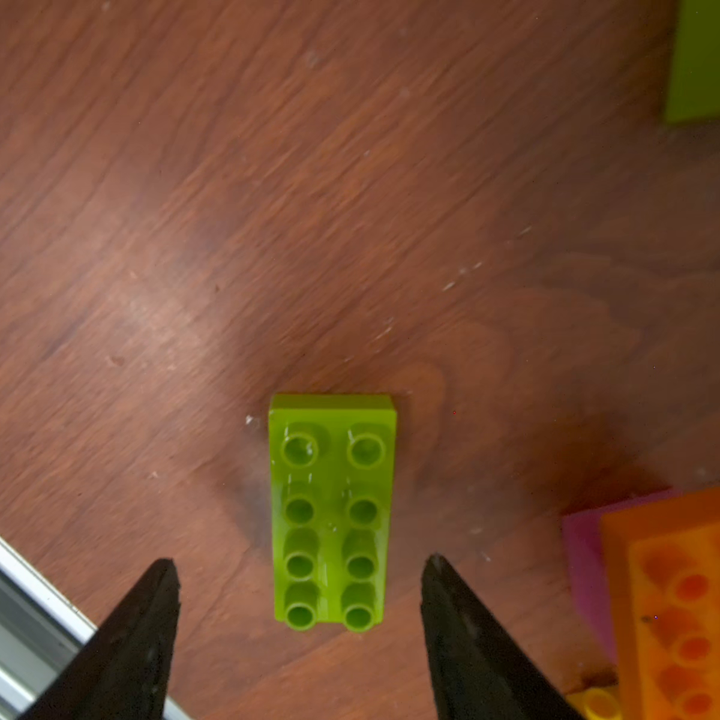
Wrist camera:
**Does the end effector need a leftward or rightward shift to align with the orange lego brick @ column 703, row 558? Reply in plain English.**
I'd say right.

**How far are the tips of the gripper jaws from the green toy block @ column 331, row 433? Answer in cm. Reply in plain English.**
3.3cm, roughly.

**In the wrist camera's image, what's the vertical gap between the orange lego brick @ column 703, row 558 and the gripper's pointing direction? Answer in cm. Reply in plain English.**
Nudge it 1.4cm up.

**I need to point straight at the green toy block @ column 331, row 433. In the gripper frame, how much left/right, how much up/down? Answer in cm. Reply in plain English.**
Move 0.7cm right and 2.6cm up.

